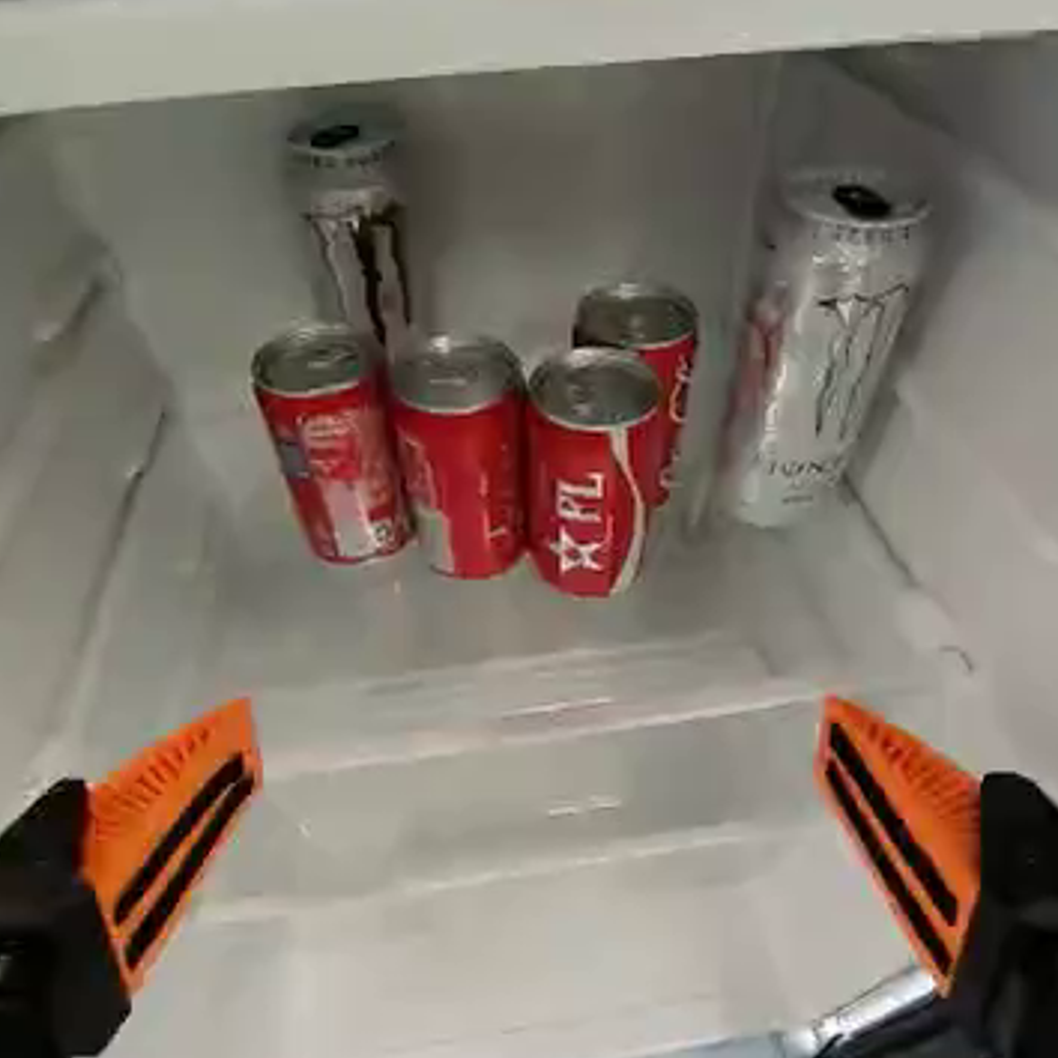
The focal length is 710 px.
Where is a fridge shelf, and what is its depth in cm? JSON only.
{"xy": [533, 682], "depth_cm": 51.4}
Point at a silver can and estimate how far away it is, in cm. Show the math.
Position in the image: (823, 363)
Opposite edges: (776, 528), (867, 175)
Size in pixels = sqrt((867 - 776)^2 + (528 - 175)^2) = 365 px
Real size ≈ 15.7 cm
Depth = focal length * real size / size in pixels = 710 * 15.7 / 365 = 30.5 cm
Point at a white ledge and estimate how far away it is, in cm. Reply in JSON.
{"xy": [446, 31], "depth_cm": 12.5}
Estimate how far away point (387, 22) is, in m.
0.123
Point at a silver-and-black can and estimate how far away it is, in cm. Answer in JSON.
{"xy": [351, 237], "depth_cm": 33.6}
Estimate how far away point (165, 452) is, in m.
0.431
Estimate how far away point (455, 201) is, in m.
0.392
